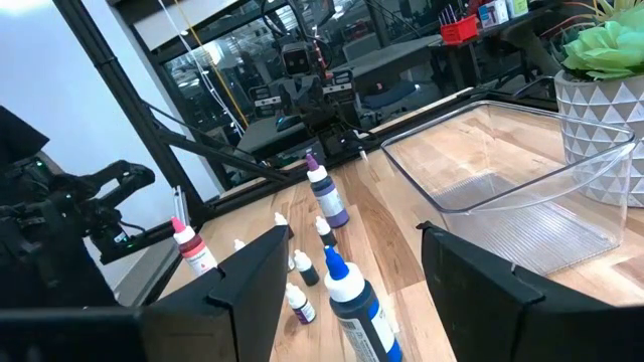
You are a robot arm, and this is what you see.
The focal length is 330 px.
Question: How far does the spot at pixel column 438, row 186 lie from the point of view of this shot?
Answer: 45 cm from the camera.

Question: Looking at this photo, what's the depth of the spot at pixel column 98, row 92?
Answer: 168 cm, roughly.

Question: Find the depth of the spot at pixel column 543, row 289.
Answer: Around 6 cm.

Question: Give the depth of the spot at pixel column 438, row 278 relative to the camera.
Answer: It's about 9 cm away.

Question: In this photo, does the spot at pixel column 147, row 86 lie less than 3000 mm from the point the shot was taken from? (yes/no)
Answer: Yes.

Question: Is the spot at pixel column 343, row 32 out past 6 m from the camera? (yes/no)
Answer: No.

